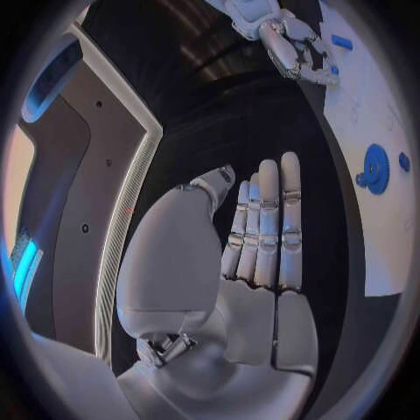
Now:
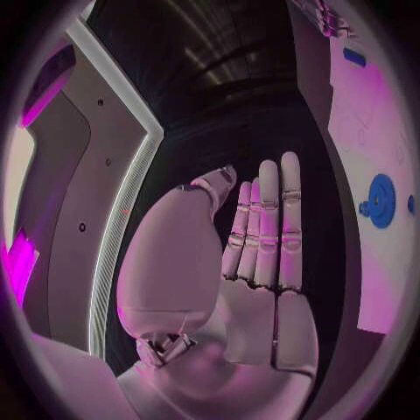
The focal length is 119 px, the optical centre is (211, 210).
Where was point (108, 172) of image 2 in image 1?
[108, 173]
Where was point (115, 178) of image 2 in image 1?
[116, 179]
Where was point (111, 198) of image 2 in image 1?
[113, 198]
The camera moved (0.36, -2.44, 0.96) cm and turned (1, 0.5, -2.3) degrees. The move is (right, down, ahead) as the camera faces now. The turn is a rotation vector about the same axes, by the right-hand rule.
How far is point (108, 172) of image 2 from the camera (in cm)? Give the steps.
Same point in image 1: (108, 173)
Lens distortion: too large to triangulate
Depth by eye ≈ 104.7 cm
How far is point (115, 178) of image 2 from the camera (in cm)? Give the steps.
Same point in image 1: (116, 179)
Lens distortion: too large to triangulate
Depth by eye ≈ 112.6 cm
